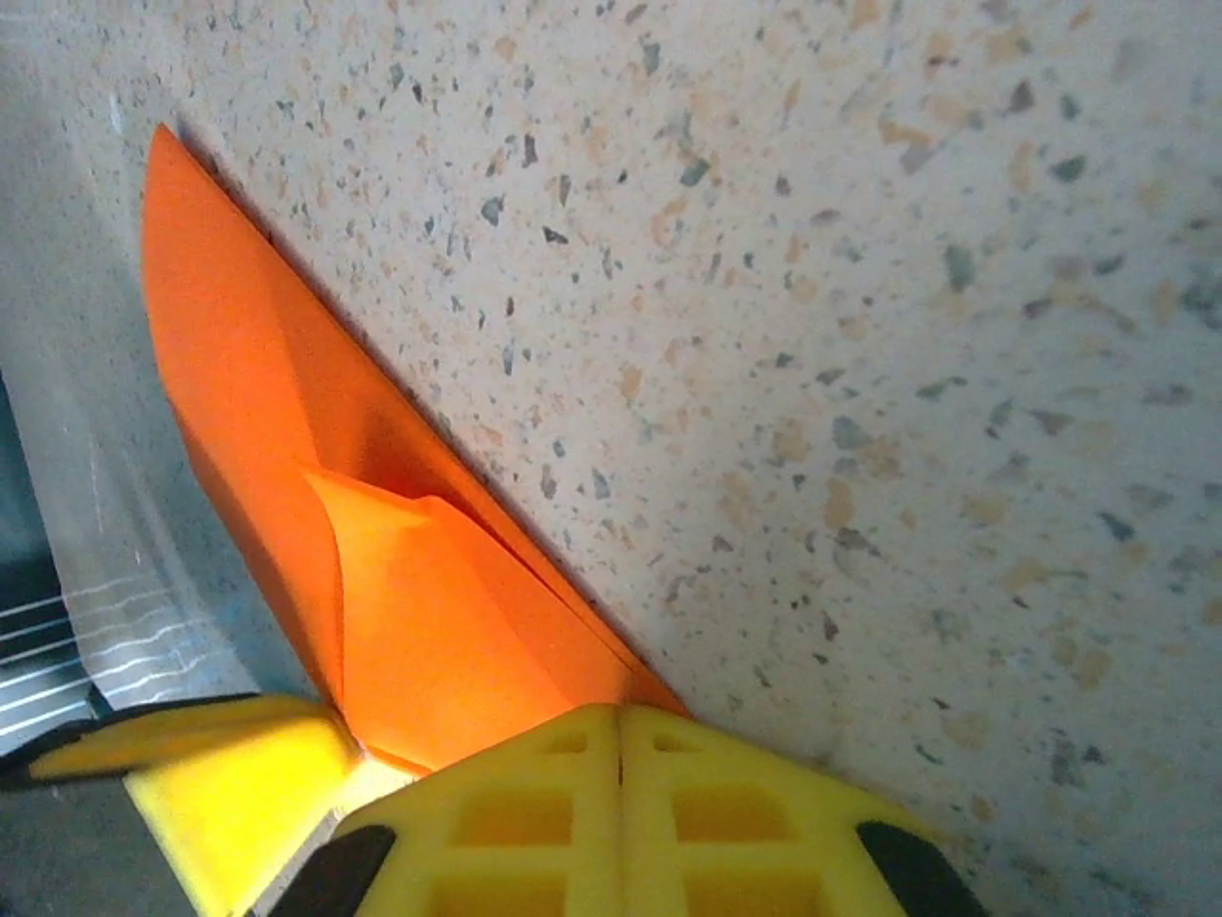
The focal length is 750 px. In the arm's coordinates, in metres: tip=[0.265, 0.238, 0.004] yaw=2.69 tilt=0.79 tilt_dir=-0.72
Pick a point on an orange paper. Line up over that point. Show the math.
Orange paper: at (426, 612)
Where the gripper would land: (633, 738)
Gap right in the image ≈ -0.042 m
Gap up in the image ≈ 0.005 m
Image right, in the arm's axes = (cos(yaw), sin(yaw)) = (cos(2.69), sin(2.69)) = (-0.900, 0.436)
Image up, in the arm's axes = (-sin(yaw), cos(yaw)) = (-0.436, -0.900)
Move = gap right * image right + gap up * image up = -0.042 * (-0.900, 0.436) + 0.005 * (-0.436, -0.900) = (0.036, -0.023) m
New position = tip + move = (0.265, 0.238) + (0.036, -0.023) = (0.301, 0.215) m
Length of the move = sqrt(0.036^2 + (-0.023)^2) = 0.043 m
Lined up already (within 0.02 m)? 0.043 >= 0.02, so no
